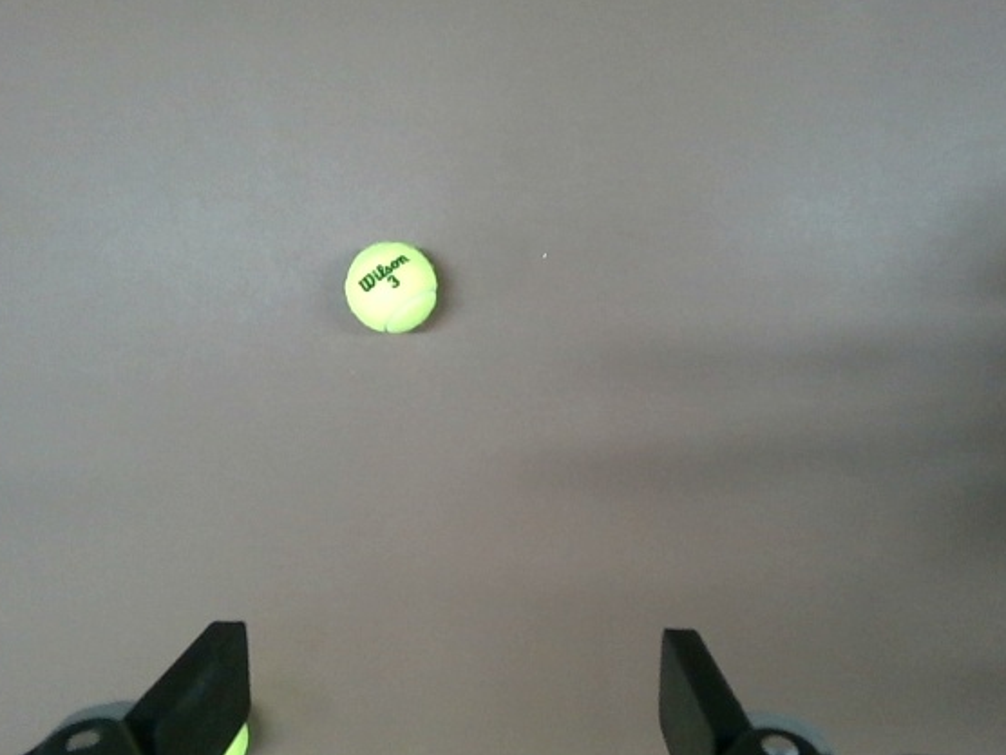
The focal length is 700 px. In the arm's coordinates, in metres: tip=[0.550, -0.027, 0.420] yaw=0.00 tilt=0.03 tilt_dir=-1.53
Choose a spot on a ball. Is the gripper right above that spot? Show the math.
Ball: at (391, 281)
Going straight down, the gripper lands at: (487, 416)
Gap right in the image ≈ -0.066 m
Gap up in the image ≈ 0.109 m
Image right, in the arm's axes = (cos(yaw), sin(yaw)) = (cos(0.00), sin(0.00)) = (1.000, 0.000)
Image up, in the arm's axes = (-sin(yaw), cos(yaw)) = (0.000, 1.000)
Move = gap right * image right + gap up * image up = -0.066 * (1.000, 0.000) + 0.109 * (0.000, 1.000) = (-0.066, 0.109) m
Target = tip + move = (0.550, -0.027) + (-0.066, 0.109) = (0.484, 0.082) m
Length of the move = sqrt((-0.066)^2 + 0.109^2) = 0.127 m
Lined up (within 0.02 m)? 0.127 >= 0.02, so no
